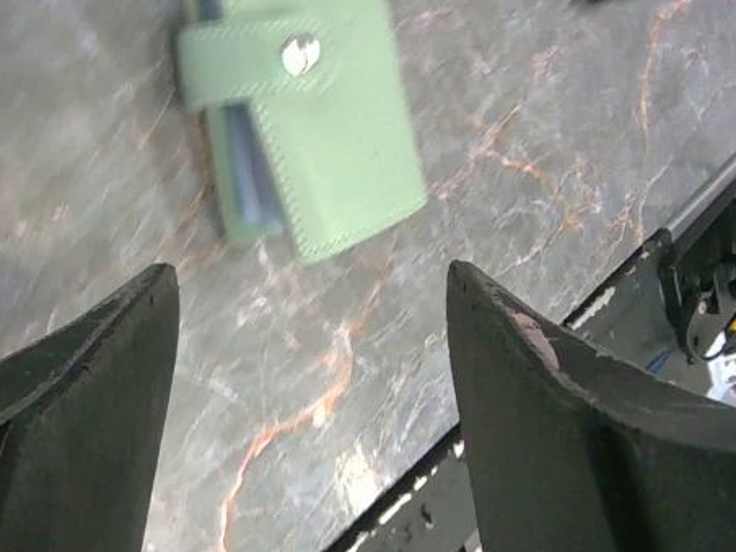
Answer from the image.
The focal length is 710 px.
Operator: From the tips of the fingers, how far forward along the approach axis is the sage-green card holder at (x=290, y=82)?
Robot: Looks like 6.8 centimetres.
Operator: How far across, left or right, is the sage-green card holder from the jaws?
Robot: My estimate is 0.5 centimetres left.
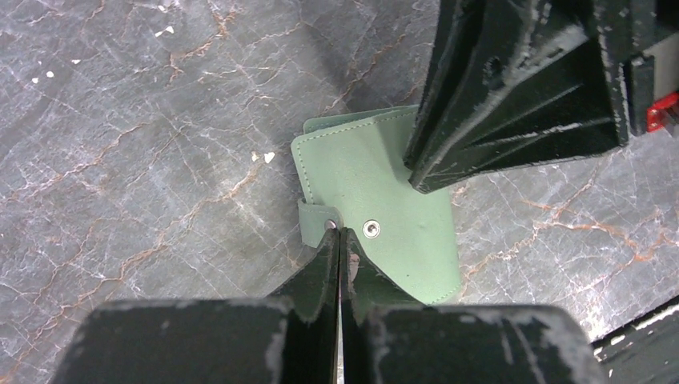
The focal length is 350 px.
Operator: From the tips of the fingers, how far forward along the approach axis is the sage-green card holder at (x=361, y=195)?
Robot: Looks like 2.6 centimetres.
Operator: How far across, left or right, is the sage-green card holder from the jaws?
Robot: My estimate is 1.0 centimetres right.
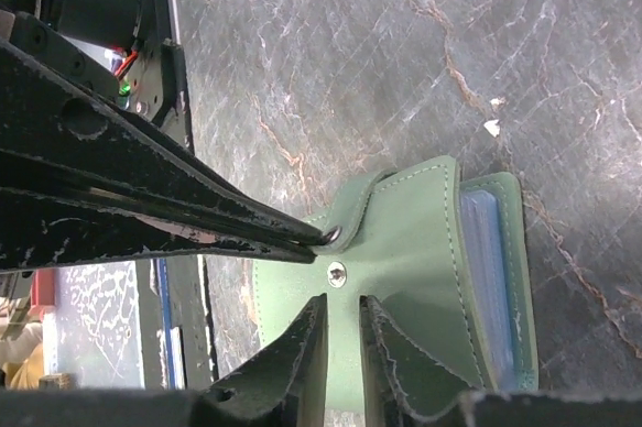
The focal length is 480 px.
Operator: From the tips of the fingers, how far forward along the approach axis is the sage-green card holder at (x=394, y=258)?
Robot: Looks like 0.6 centimetres.
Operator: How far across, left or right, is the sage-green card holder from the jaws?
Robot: My estimate is 1.5 centimetres right.
